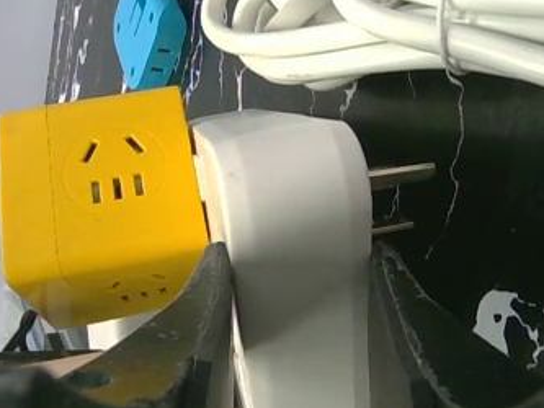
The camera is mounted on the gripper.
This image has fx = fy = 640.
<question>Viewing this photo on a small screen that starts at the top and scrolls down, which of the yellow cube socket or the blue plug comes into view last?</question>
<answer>the yellow cube socket</answer>
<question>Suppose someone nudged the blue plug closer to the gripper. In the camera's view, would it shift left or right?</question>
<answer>right</answer>
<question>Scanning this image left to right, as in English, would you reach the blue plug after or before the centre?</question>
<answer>before</answer>
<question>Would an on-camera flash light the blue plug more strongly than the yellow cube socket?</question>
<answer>no</answer>
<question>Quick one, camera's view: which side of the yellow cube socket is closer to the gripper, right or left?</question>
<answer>right</answer>
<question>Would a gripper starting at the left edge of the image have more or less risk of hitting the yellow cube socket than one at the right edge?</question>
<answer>more</answer>
